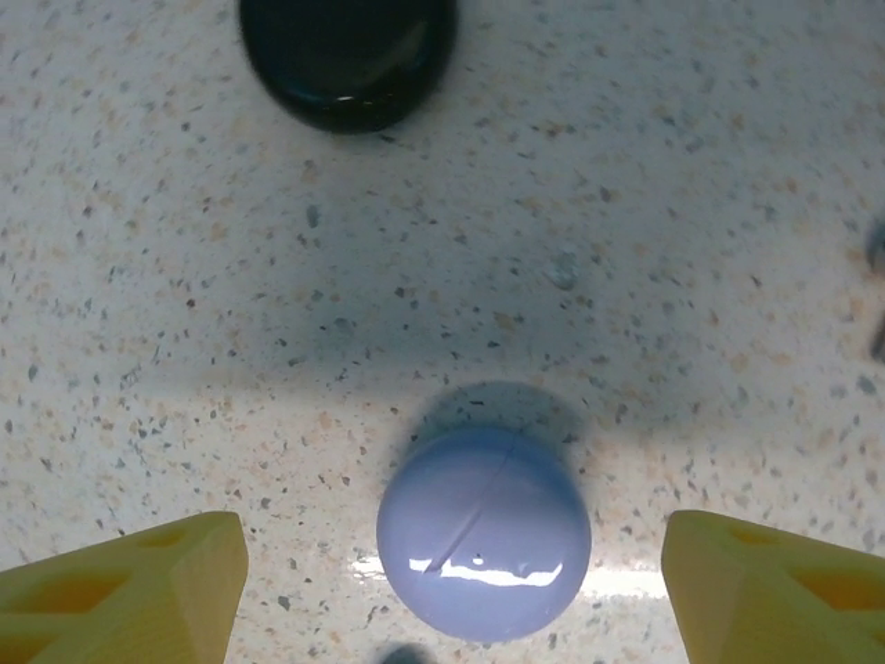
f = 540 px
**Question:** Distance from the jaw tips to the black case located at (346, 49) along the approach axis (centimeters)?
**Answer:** about 6.1cm

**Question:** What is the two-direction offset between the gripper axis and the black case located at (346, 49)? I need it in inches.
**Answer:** left: 0.9in; up: 3.0in

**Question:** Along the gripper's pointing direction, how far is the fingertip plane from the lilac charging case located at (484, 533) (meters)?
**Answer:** about 0.019m

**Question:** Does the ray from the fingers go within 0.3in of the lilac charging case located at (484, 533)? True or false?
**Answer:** false

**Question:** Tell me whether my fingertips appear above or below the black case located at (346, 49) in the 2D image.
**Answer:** below

